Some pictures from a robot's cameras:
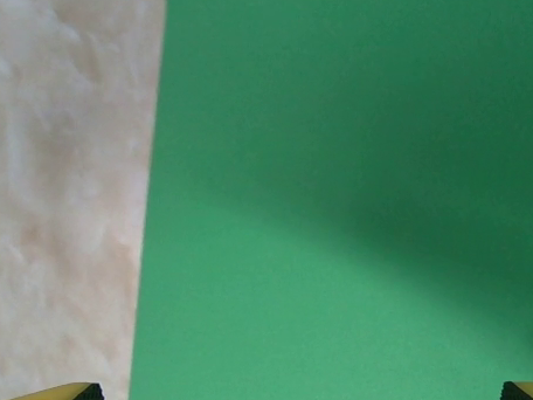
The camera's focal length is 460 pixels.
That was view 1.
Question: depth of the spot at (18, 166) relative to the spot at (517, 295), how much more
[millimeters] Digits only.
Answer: 154

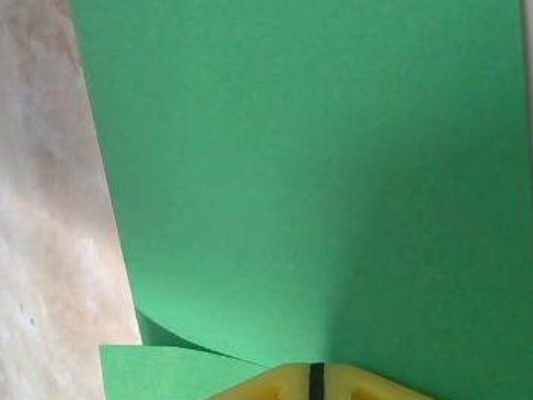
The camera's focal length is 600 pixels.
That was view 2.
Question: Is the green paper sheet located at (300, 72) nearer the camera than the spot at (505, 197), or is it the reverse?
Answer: spot at (505, 197)

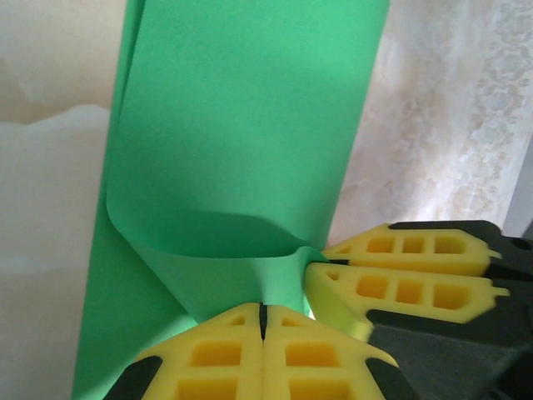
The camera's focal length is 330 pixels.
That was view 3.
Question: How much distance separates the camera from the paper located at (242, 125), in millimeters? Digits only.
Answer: 93

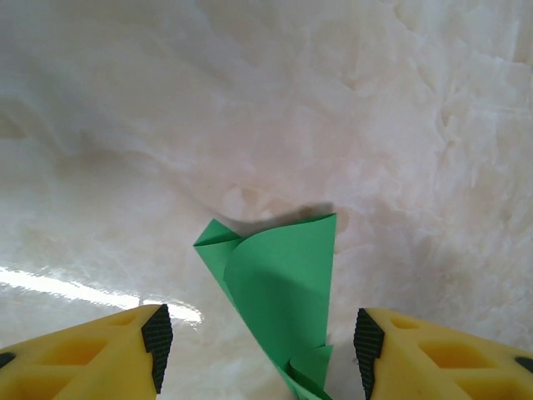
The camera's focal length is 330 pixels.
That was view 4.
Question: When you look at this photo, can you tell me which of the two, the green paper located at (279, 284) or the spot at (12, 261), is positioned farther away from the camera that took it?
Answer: green paper located at (279, 284)

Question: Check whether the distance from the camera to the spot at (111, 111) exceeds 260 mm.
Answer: No.

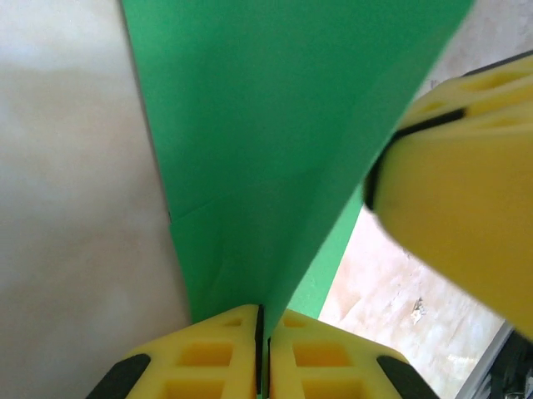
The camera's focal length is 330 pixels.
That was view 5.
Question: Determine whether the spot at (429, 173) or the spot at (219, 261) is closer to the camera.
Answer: spot at (429, 173)

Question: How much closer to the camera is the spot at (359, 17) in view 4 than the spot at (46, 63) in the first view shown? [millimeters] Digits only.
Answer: 80

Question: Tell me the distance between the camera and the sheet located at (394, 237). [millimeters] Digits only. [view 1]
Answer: 123

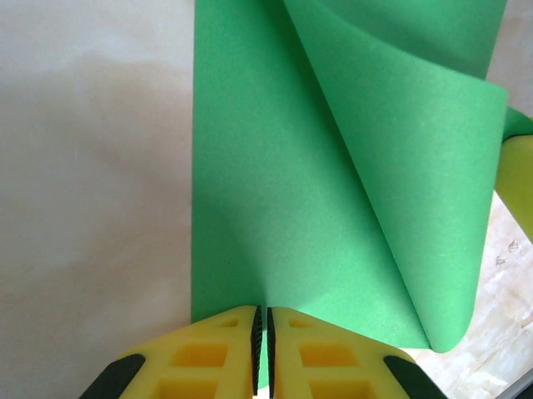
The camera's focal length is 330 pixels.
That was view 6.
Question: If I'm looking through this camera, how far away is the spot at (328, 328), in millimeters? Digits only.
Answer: 76

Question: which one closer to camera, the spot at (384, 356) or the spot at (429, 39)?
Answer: spot at (384, 356)

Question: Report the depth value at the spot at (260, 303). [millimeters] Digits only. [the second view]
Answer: 107

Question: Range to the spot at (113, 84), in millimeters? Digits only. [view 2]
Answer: 132

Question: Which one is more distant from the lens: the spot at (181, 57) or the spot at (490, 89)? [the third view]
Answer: spot at (490, 89)

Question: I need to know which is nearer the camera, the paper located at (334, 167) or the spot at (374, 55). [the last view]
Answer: spot at (374, 55)

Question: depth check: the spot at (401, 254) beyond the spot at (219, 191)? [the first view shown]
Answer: No.

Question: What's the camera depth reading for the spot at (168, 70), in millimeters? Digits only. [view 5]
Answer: 72

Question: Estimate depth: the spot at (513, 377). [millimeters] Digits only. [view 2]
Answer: 70

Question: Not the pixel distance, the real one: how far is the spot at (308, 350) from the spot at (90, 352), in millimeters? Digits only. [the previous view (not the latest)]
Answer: 48

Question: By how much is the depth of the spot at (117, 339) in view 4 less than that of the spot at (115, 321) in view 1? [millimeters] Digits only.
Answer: 136

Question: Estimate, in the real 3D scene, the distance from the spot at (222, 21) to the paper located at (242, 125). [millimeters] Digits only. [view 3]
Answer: 27

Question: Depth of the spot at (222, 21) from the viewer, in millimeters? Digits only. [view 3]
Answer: 80

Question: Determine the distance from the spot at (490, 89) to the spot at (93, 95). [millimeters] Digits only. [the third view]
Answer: 302

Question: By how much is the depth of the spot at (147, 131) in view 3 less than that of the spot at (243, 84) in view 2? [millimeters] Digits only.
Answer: 23

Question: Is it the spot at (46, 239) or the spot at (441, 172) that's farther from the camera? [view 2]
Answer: spot at (46, 239)

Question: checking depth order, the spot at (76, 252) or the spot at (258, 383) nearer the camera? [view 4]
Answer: spot at (76, 252)

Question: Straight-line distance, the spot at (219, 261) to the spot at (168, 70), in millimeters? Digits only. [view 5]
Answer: 48

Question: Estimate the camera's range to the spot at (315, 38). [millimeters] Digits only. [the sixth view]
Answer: 66

